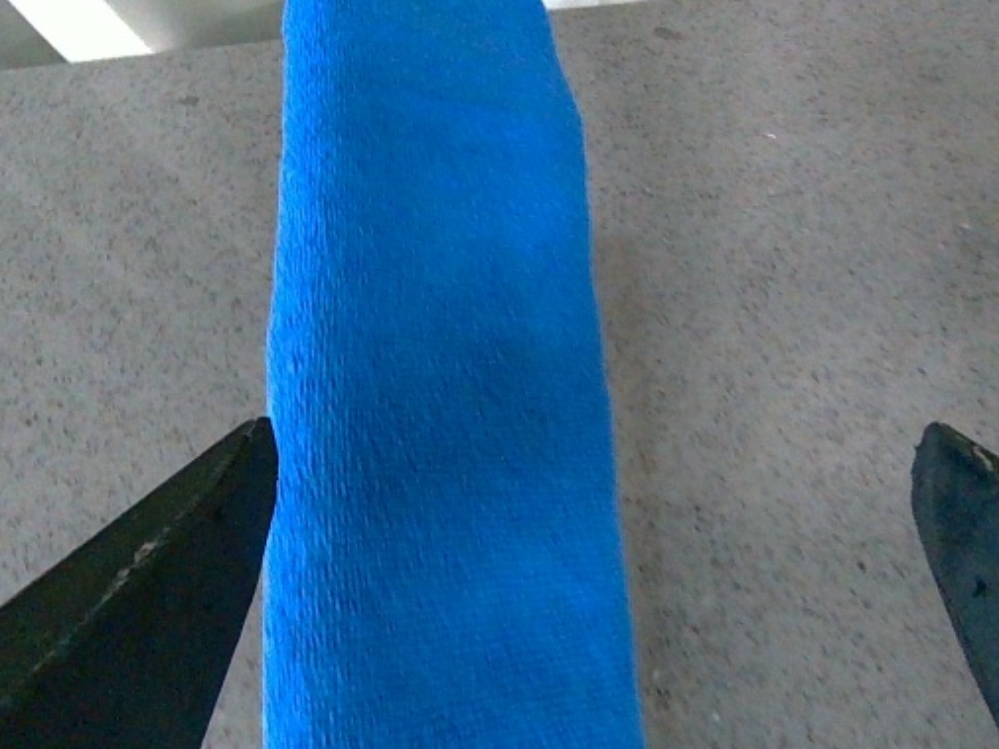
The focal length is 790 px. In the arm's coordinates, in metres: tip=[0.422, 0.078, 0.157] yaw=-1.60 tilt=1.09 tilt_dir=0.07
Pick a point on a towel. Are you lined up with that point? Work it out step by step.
Towel: pixel (425, 378)
Spot straight below the gripper: (621, 622)
Gap right in the picture ≈ -0.045 m
Gap up in the picture ≈ 0.051 m
Picture right, in the arm's axes = (cos(yaw), sin(yaw)) = (cos(-1.60), sin(-1.60)) = (-0.029, -1.000)
Picture up, in the arm's axes = (-sin(yaw), cos(yaw)) = (1.000, -0.029)
Move = gap right × picture right + gap up × picture up = -0.045 × (-0.029, -1.000) + 0.051 × (1.000, -0.029) = (0.052, 0.044) m
New position = tip + move = (0.422, 0.078) + (0.052, 0.044) = (0.474, 0.122) m
Length of the move = √(0.052² + 0.044²) = 0.068 m
Lined up (within 0.02 m)? 0.068 ≥ 0.02, so no
